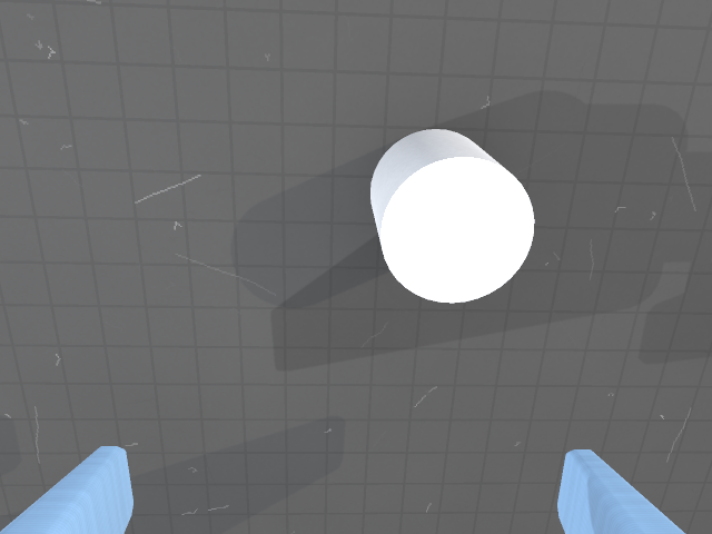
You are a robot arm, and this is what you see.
<question>depth from camera for the cap at pixel (450, 217)
Report lengths in cm. Answer in JSON.</question>
<answer>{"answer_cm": 9.6}</answer>
<question>Range to the point at (450, 28)? Report lengths in cm. Answer in JSON.</question>
<answer>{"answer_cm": 10.9}</answer>
<question>Which is nearer to the camera, would you say: the point at (211, 237) or the point at (406, 512)? Answer in JSON.</question>
<answer>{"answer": "point at (211, 237)"}</answer>
<question>What distance is the point at (447, 326) from the camera at? Report lengths in cm. Answer in JSON.</question>
<answer>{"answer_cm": 13.4}</answer>
<question>Measured from the camera, is the point at (345, 399) farther than the point at (413, 76)? Answer in JSON.</question>
<answer>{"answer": true}</answer>
<question>Between the point at (345, 399) and the cap at pixel (450, 217), how far is it? Report lengths in cm. Answer in JSON.</question>
<answer>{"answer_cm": 6.3}</answer>
<question>At what distance from the camera does the point at (204, 450) appear? Report lengths in cm. Answer in JSON.</question>
<answer>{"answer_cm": 14.5}</answer>
